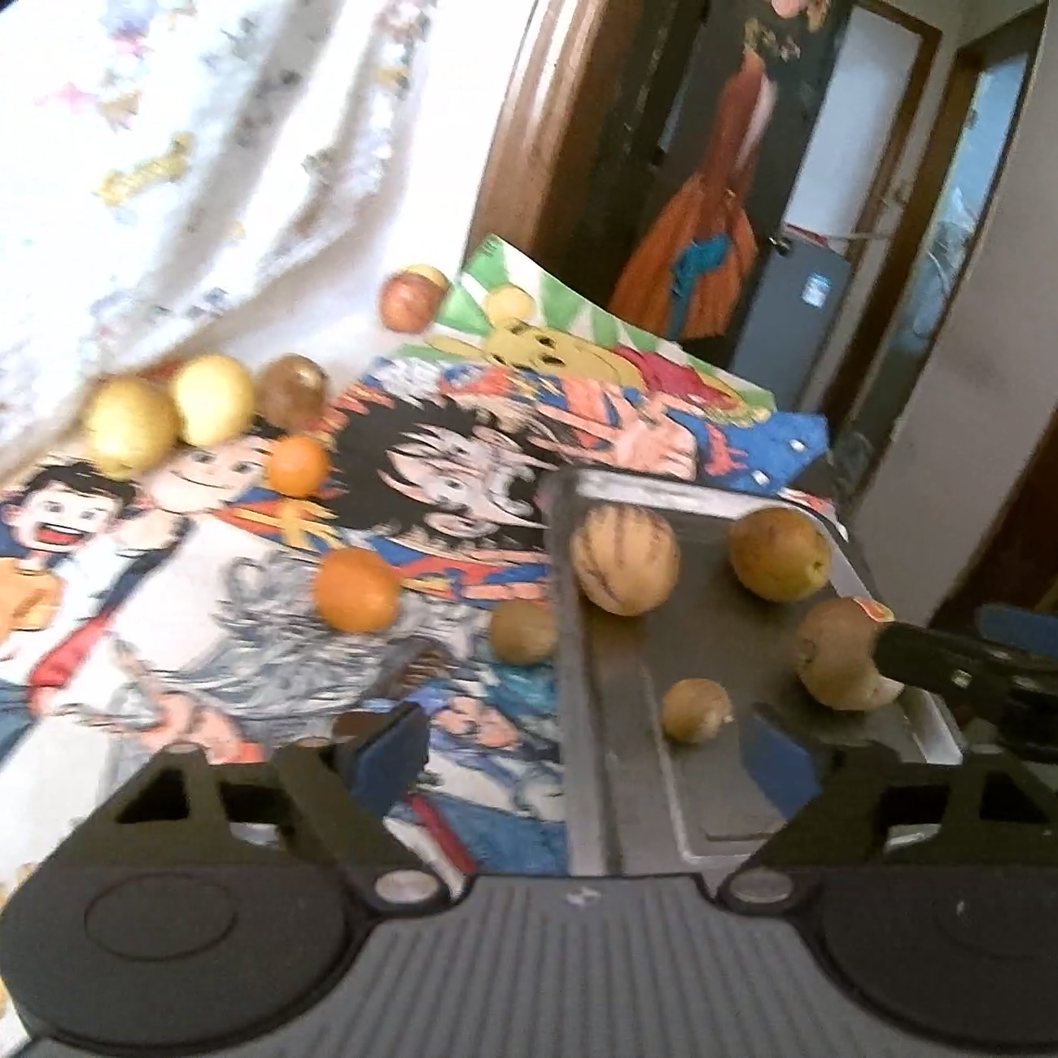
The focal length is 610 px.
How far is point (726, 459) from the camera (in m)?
0.44
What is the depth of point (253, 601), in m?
0.23
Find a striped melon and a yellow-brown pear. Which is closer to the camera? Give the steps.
Striped melon: at (624, 558), depth ≈ 26.8 cm
Yellow-brown pear: at (779, 554), depth ≈ 30.5 cm
Comparison: 26.8 < 30.5
Closer to the camera: striped melon
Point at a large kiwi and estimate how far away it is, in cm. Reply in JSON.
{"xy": [836, 664], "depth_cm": 25.5}
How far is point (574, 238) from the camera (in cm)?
75.4
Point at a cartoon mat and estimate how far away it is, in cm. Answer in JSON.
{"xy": [172, 570], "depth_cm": 22.2}
